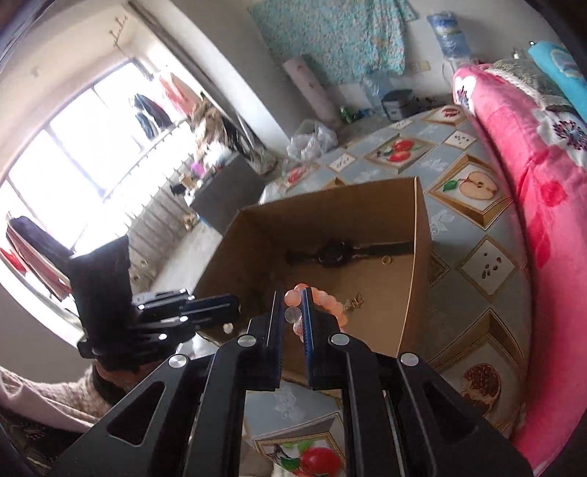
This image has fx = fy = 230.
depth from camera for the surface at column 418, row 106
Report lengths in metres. 1.3 m
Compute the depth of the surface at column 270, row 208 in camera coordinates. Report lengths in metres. 0.3 m
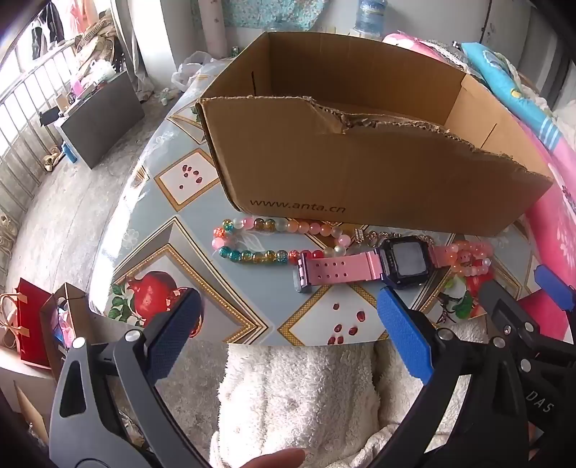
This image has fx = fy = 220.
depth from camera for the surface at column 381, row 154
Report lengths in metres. 0.1 m
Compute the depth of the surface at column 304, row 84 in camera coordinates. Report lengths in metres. 0.3 m
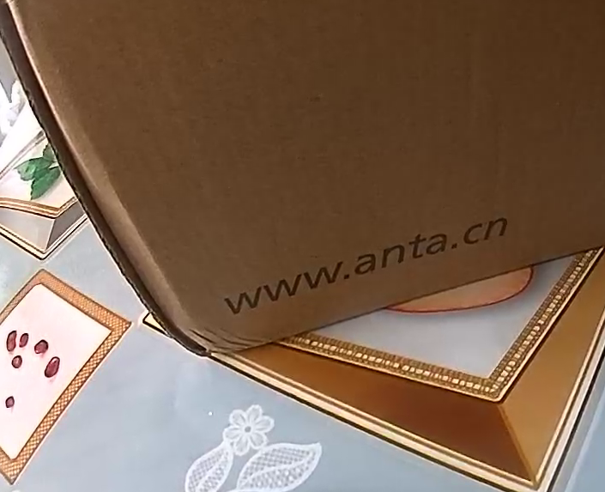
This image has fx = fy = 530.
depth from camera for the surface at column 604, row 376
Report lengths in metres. 0.1 m
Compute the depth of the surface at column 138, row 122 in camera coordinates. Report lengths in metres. 0.1 m
